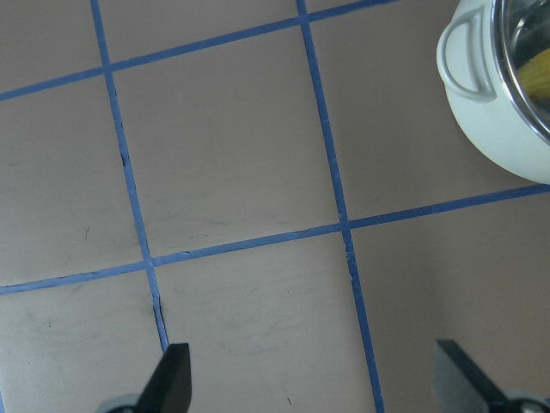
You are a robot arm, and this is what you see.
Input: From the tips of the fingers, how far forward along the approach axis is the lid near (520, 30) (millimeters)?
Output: 254 mm
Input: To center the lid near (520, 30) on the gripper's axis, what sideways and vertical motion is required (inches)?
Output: 9.0 in right, 8.2 in up
